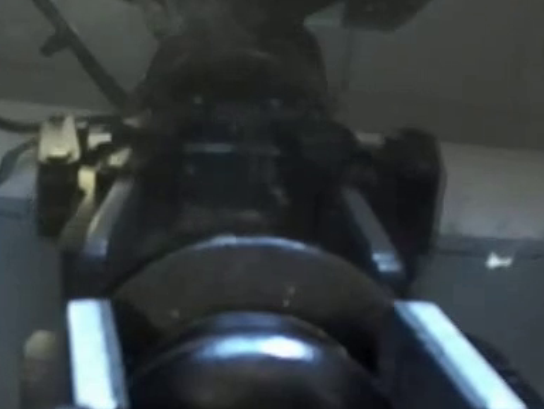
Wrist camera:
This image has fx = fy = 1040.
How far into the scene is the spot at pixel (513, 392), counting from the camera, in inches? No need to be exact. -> 6 in
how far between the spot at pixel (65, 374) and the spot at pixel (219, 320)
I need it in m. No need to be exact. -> 0.03 m
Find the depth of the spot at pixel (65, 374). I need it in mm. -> 149 mm
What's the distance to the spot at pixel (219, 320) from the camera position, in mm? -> 163 mm
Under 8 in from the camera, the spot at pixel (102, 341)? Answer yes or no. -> yes
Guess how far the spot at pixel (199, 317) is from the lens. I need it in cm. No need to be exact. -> 17 cm
